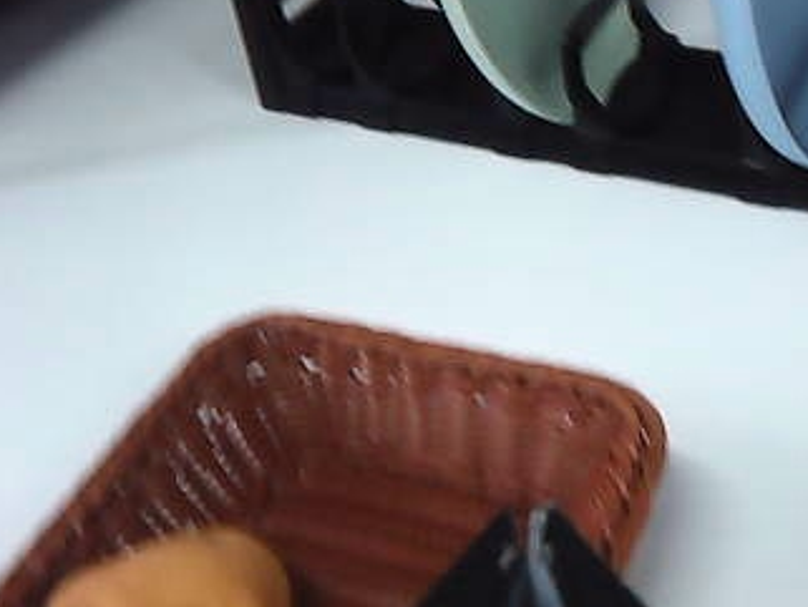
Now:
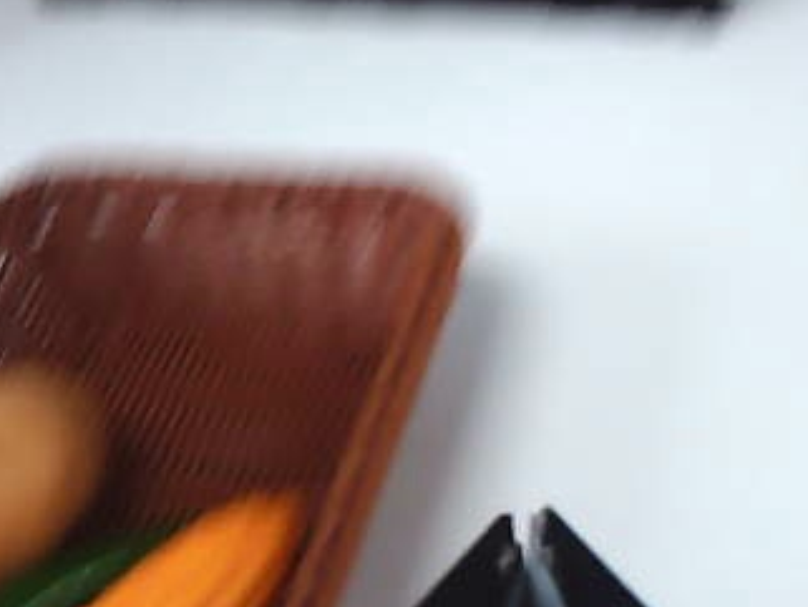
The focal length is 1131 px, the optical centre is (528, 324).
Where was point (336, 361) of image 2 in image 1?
hidden
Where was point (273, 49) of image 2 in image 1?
[472, 201]
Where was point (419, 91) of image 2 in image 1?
[611, 265]
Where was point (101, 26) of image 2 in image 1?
[313, 155]
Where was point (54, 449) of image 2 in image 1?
out of view
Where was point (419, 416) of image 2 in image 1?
out of view
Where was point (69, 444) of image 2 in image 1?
out of view
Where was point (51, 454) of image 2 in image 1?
out of view
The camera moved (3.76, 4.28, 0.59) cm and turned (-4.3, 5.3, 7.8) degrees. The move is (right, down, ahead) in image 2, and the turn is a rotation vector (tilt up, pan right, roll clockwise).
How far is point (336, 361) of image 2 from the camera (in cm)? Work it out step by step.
Match in image 1: hidden, so can't triangulate
Estimated depth ≈ 43.4 cm
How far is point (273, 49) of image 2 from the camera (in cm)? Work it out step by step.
Match in image 1: (472, 201)
Lens distortion: small
Without the rotation = (472, 201) rotated by (4.3, -5.3, -7.8) degrees = (343, 129)
Parallax in y = 129 - 49 = 80 px
Pixels from centre = 129 - 324 = -195 px
Depth = (focal length * move down - pixels from centre * move ahead) / parallax = (1131 * 4.28 - (-195) * 0.59) / 80 = (4840.68 - (-115.05)) / 80 = 4955.73 / 80 = 61.9 cm
